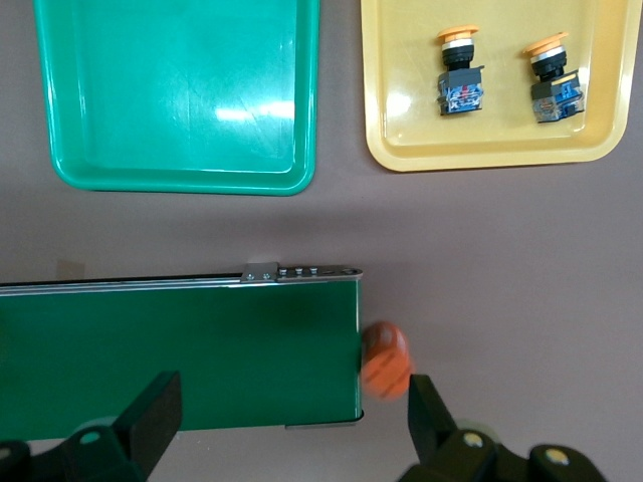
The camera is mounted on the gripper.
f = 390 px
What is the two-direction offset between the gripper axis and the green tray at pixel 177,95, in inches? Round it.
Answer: It's 5 in left and 7 in up.
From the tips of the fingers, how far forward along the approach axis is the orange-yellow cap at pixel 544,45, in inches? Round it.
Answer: Approximately 9 in.
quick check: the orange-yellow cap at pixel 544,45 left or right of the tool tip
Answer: Confirmed: right.
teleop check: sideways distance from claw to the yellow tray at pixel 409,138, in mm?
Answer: My estimate is 102 mm right.
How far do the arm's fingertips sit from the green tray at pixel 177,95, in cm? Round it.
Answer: It measures 33 cm.
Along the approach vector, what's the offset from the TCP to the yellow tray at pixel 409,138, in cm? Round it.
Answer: That'd be 26 cm.
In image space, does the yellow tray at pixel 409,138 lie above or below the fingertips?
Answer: In the picture, the yellow tray at pixel 409,138 is above the fingertips.
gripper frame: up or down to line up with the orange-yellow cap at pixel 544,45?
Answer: It's up.
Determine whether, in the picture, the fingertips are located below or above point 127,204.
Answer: The fingertips appear below point 127,204 in the picture.
